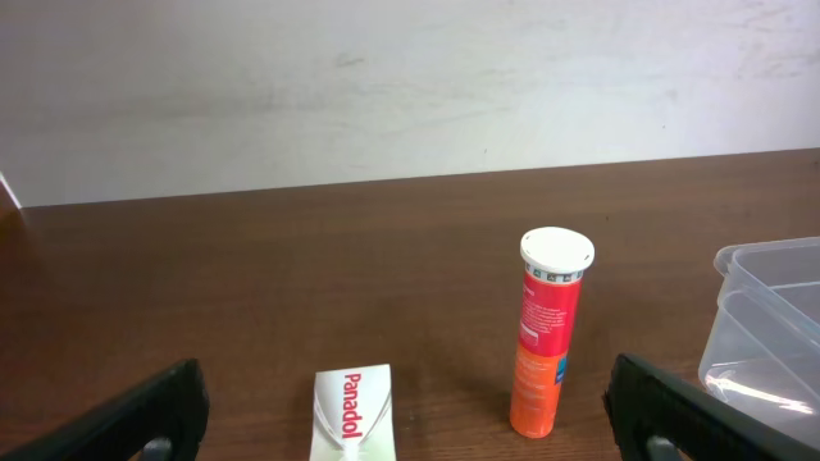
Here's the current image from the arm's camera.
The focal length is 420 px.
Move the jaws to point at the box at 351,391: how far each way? left: 37 mm / down: 133 mm
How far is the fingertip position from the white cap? 130 mm
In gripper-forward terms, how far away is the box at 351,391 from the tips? 120 mm
